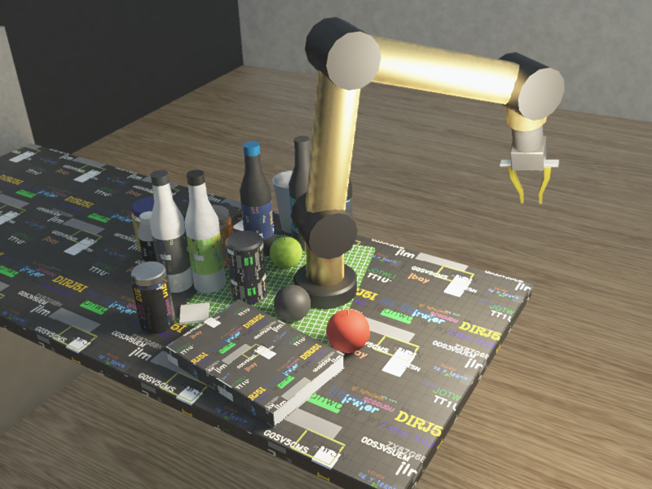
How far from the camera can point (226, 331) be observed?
117.4cm

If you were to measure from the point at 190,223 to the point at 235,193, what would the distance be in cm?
220.5

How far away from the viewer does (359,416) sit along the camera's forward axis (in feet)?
3.421

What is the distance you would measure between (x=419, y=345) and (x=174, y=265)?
1.525ft

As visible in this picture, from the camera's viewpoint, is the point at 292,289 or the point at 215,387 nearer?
the point at 215,387

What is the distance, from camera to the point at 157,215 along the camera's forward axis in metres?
1.250

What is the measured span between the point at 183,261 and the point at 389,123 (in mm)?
3011

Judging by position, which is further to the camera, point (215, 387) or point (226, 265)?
point (226, 265)

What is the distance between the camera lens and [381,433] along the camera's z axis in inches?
39.88

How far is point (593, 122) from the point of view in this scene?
4.079 metres

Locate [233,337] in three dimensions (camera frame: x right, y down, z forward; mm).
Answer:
(-151, 152, 1159)

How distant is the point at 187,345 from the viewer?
1.146 meters

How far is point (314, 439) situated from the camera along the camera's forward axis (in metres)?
1.006

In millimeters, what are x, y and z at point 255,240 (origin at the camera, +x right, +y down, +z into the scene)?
(-123, -8, 1242)

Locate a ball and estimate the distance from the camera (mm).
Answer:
(292,303), 1199 mm

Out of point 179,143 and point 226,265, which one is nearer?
point 226,265

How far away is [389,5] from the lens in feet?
14.630

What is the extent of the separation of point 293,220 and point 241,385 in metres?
0.324
